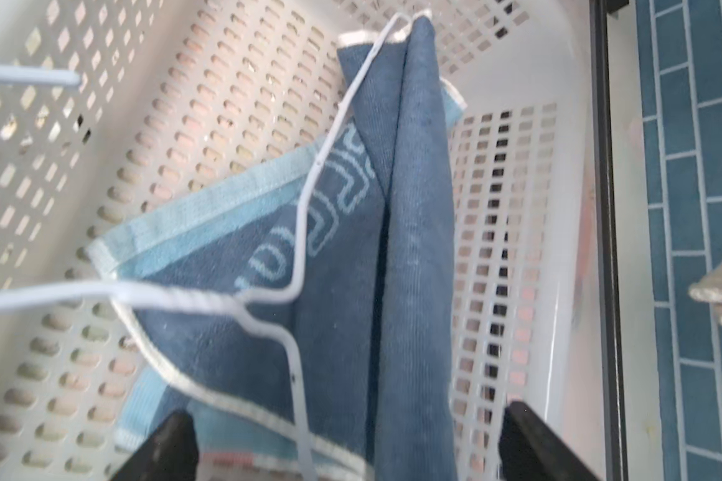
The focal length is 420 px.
What is the current distance between the fingertips and the blue towel @ (x=407, y=249) (centimetres)?
Answer:
approx. 13.2 centimeters
